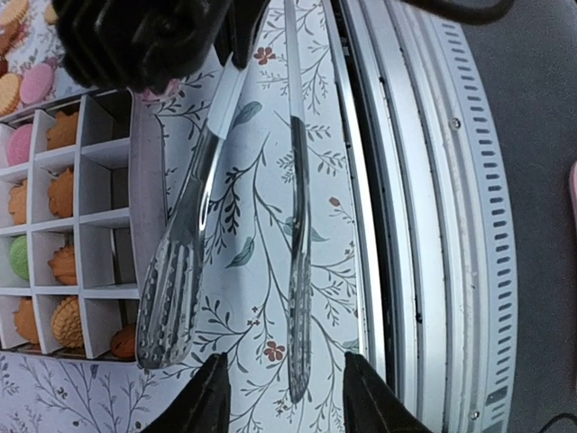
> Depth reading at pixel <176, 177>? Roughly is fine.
Around 22 centimetres
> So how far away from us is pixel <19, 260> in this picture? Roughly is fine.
Around 17 centimetres
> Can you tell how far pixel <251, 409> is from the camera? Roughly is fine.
Around 21 centimetres
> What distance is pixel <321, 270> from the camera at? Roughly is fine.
Around 22 centimetres
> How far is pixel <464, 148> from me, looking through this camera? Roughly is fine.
Around 24 centimetres
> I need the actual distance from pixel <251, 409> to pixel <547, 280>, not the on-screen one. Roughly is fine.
Around 31 centimetres
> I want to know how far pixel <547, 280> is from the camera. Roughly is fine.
Around 23 centimetres
